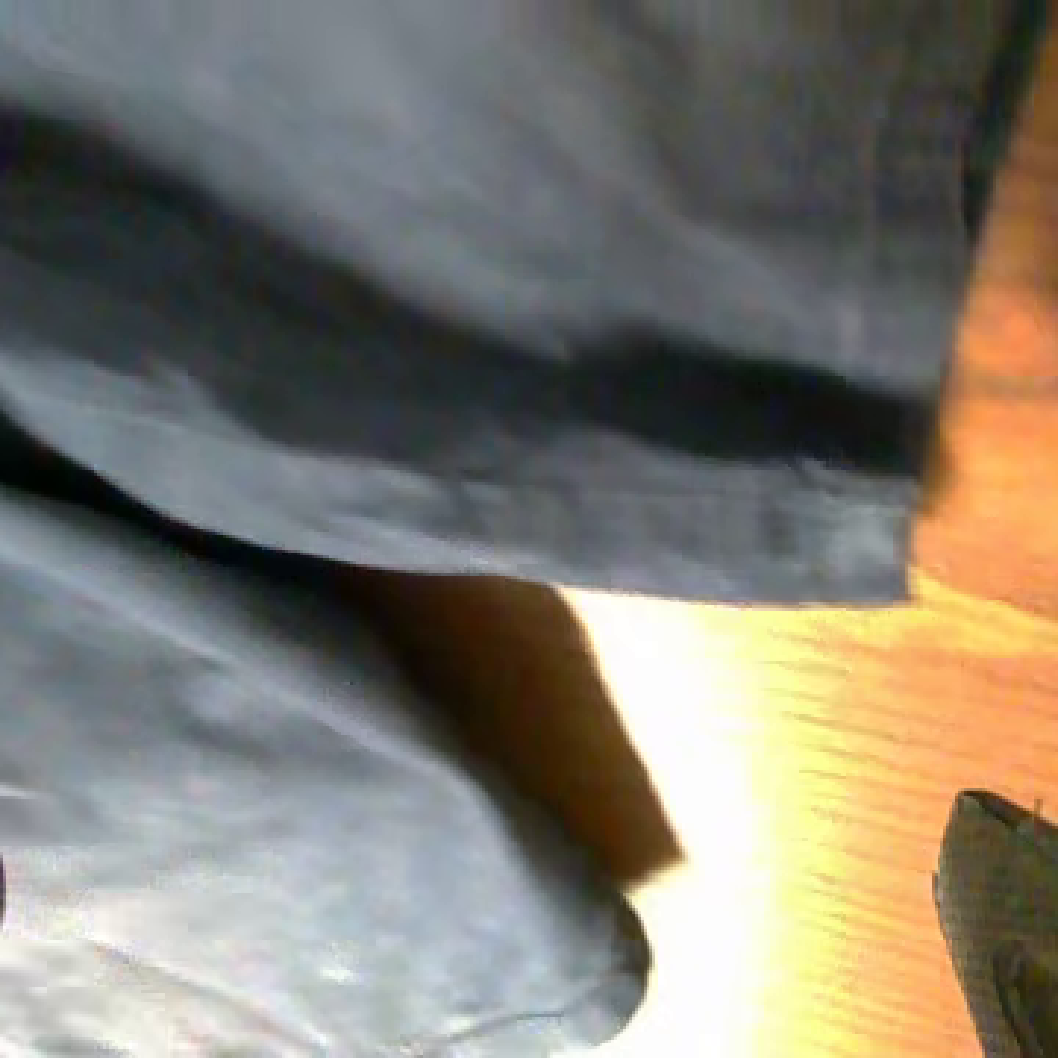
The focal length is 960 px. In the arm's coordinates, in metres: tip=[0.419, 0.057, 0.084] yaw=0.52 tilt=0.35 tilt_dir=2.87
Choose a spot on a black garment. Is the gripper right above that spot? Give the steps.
Black garment: at (448, 283)
Where the gripper would land: (586, 623)
Gap right in the picture ≈ -0.027 m
Gap up in the picture ≈ 0.064 m
Picture right, in the arm's axes = (cos(yaw), sin(yaw)) = (cos(0.52), sin(0.52)) = (0.868, 0.497)
Picture up, in the arm's axes = (-sin(yaw), cos(yaw)) = (-0.497, 0.868)
Move = gap right × picture right + gap up × picture up = -0.027 × (0.868, 0.497) + 0.064 × (-0.497, 0.868) = (-0.055, 0.042) m
New position = tip + move = (0.419, 0.057) + (-0.055, 0.042) = (0.364, 0.099) m
Distance to move = √((-0.055)² + 0.042²) = 0.069 m
Lined up (within 0.02 m)? 0.069 ≥ 0.02, so no
